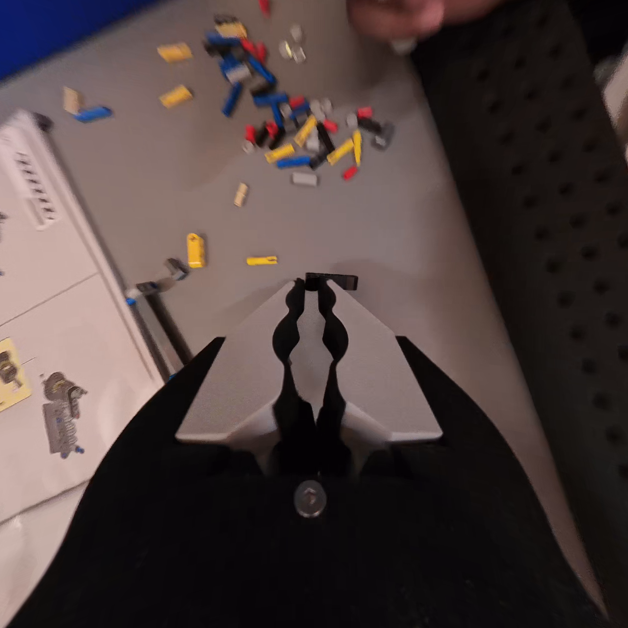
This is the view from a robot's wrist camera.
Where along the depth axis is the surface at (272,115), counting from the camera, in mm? 194
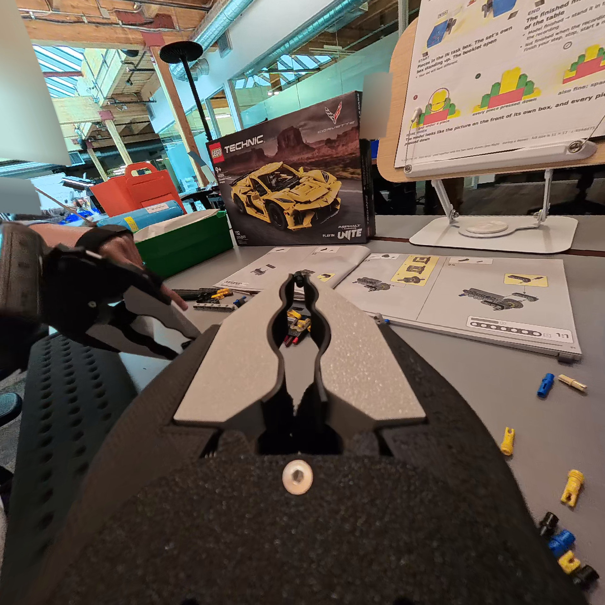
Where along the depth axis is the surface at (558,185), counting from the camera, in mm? 2548
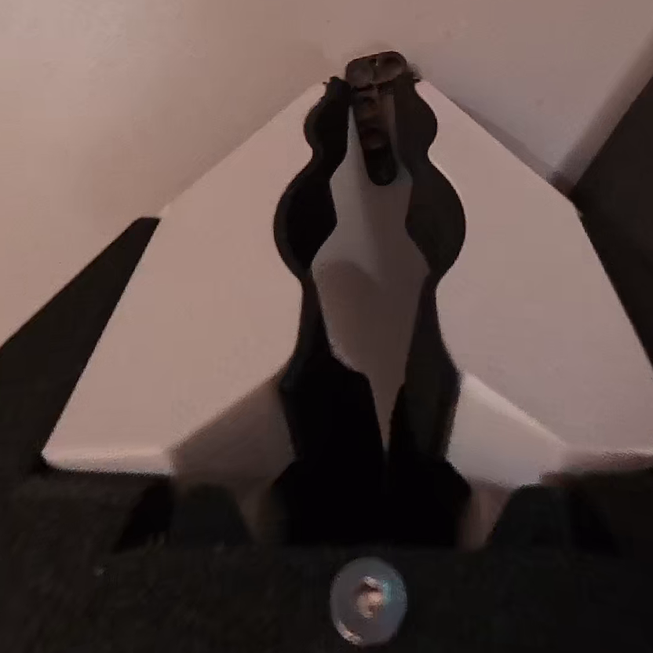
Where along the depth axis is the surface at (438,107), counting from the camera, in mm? 113
